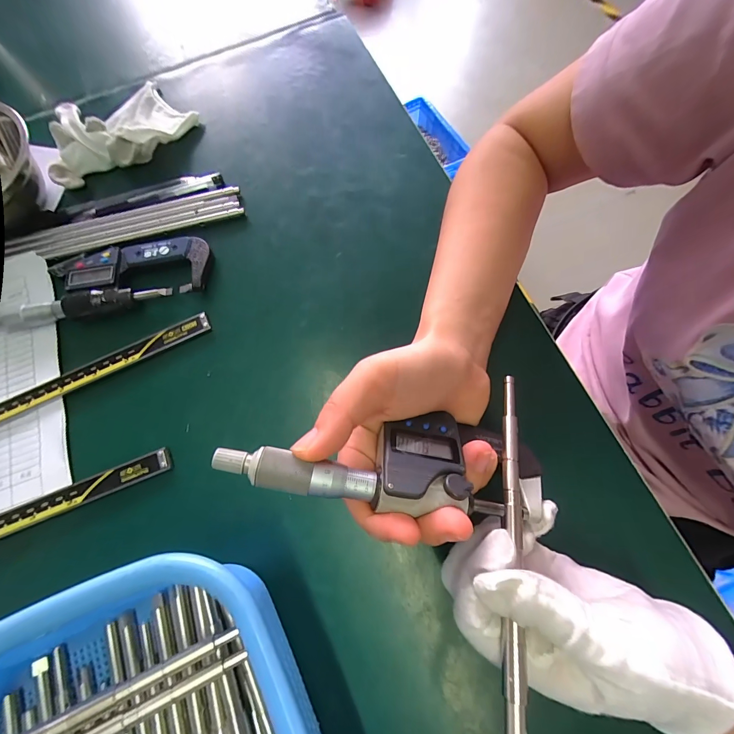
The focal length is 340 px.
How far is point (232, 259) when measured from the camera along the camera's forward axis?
287mm

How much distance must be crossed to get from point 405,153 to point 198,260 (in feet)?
0.679

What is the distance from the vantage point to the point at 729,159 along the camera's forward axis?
0.165 m

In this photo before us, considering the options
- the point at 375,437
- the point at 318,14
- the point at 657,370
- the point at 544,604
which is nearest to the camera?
the point at 544,604

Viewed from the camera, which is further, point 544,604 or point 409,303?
point 409,303

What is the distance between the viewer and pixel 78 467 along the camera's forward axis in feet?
0.795

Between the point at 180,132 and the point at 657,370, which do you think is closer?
the point at 657,370

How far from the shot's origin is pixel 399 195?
0.304 m

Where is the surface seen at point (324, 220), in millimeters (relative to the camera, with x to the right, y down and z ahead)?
(-37, -129, 299)

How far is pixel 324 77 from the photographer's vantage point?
33.9 centimetres

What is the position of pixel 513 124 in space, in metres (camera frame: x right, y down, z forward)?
(0.104, -0.171, 0.239)

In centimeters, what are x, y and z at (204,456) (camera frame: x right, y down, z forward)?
(-11.7, 6.5, 24.3)

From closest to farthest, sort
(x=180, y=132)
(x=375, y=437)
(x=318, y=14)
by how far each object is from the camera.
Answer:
(x=375, y=437), (x=180, y=132), (x=318, y=14)

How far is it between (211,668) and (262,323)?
215mm

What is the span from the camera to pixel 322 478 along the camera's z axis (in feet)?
0.503

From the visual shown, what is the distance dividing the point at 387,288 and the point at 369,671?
26.8 centimetres

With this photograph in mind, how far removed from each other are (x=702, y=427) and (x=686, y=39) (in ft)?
0.694

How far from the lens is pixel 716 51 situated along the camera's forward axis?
150mm

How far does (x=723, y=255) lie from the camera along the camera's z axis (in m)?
0.181

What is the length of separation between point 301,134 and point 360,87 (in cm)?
8.2

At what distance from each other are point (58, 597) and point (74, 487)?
0.101 metres

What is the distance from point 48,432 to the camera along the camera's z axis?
0.819 ft

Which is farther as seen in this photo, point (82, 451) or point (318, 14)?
point (318, 14)
